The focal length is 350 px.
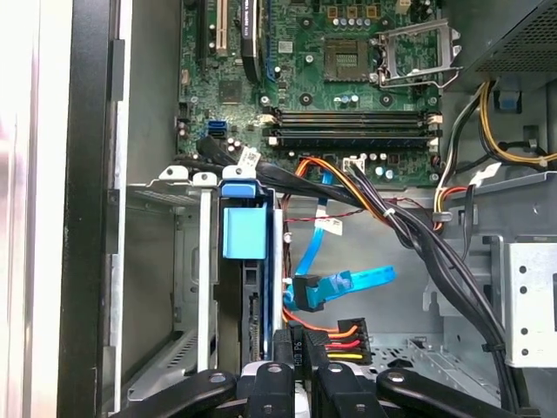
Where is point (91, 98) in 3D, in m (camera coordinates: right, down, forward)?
(-0.089, -0.055, 0.165)

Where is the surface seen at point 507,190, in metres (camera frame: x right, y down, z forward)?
(0.149, -0.015, 0.220)

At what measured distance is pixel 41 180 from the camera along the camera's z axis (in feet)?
1.131

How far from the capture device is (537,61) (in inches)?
10.75

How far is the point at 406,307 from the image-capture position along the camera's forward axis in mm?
328

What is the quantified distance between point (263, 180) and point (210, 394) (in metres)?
0.176

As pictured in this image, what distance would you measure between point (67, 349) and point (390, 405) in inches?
5.63

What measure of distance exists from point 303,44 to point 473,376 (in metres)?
0.315

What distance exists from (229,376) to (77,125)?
0.136m

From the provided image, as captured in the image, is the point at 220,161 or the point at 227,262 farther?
the point at 220,161

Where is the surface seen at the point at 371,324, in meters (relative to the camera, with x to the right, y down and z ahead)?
(0.090, 0.106, 0.329)

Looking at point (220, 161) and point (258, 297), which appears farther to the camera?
point (220, 161)

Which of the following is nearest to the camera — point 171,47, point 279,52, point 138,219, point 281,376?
point 281,376

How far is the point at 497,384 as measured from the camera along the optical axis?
0.775 feet

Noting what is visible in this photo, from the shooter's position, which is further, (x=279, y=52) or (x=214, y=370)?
(x=279, y=52)

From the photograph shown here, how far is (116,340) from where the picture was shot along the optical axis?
6.52 inches

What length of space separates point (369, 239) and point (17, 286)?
35.0cm

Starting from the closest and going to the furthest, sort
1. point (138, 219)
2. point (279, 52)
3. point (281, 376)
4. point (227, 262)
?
point (281, 376)
point (227, 262)
point (138, 219)
point (279, 52)

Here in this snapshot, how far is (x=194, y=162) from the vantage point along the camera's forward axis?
273 mm

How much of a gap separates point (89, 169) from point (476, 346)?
291 mm

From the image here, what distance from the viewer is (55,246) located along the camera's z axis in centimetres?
34.1

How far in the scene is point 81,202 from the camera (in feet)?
0.533

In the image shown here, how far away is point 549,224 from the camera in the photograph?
18.7cm
